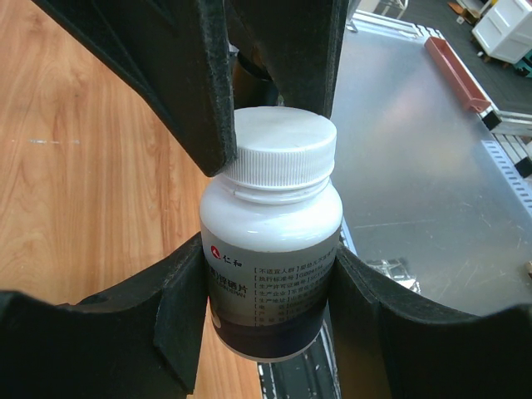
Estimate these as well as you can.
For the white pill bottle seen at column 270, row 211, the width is 1.8in.
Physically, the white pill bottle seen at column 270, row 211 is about 3.6in in length.
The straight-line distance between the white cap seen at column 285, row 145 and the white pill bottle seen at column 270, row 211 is 0.8in.
